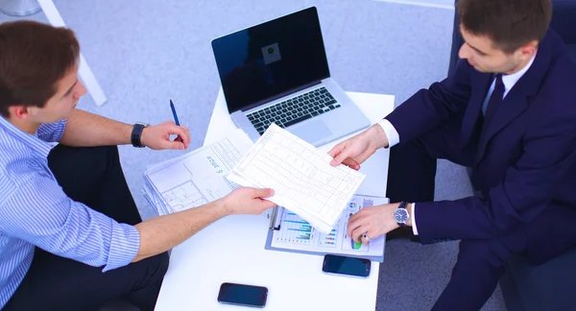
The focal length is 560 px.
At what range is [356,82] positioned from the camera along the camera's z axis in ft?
9.09

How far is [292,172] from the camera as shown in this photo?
1491 millimetres

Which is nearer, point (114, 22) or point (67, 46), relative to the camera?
point (67, 46)

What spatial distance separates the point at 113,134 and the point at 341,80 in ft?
4.38

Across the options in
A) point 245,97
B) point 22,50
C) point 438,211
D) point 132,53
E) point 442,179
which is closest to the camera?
point 22,50

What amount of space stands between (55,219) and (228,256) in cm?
44

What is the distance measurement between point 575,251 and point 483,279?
29cm

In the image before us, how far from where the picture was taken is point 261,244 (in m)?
1.50

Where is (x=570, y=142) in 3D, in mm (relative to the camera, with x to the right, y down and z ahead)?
(705, -32, 1403)

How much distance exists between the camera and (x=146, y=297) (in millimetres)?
1640

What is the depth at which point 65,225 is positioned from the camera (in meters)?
1.33

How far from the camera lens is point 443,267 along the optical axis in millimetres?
2131

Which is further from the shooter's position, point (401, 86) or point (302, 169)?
point (401, 86)

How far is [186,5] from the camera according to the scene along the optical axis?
3.20 metres

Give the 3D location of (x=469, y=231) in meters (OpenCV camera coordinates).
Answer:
(0.49, 0.21, 1.52)

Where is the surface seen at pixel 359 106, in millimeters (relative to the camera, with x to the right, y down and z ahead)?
(233, -161, 1838)

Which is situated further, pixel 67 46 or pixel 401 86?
pixel 401 86

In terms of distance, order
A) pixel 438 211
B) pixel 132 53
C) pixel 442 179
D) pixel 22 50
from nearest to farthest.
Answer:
1. pixel 22 50
2. pixel 438 211
3. pixel 442 179
4. pixel 132 53

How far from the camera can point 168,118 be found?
2676 millimetres

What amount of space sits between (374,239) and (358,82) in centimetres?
142

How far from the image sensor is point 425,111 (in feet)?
5.78

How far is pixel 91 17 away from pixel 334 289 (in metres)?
2.40

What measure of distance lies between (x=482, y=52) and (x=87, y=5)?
2.52m
